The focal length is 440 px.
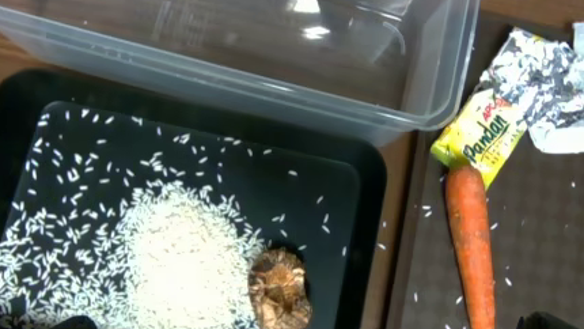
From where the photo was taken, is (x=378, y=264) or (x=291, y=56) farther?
(x=291, y=56)

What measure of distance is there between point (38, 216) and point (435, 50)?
0.305 m

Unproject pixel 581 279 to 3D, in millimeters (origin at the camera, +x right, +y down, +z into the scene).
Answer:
(230, 91, 334)

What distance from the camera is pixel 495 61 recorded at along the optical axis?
347 mm

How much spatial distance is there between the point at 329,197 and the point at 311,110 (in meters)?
0.090

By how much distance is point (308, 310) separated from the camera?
0.983ft

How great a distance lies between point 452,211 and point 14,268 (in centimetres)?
31.9

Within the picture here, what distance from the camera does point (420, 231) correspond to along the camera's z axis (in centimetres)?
33.4

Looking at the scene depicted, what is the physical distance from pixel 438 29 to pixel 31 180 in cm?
31.2

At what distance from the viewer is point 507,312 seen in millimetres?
326

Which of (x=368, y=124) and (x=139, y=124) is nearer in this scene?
(x=368, y=124)

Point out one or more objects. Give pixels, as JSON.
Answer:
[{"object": "clear tub", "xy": [212, 18]}]

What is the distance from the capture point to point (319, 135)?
0.318 meters

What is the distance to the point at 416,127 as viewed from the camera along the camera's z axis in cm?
25.3

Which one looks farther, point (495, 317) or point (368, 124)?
point (495, 317)

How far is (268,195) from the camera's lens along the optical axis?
1.097 feet

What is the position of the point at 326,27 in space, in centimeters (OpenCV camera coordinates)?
(2.9, -11.1, 36.4)

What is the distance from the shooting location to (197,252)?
32.3 centimetres
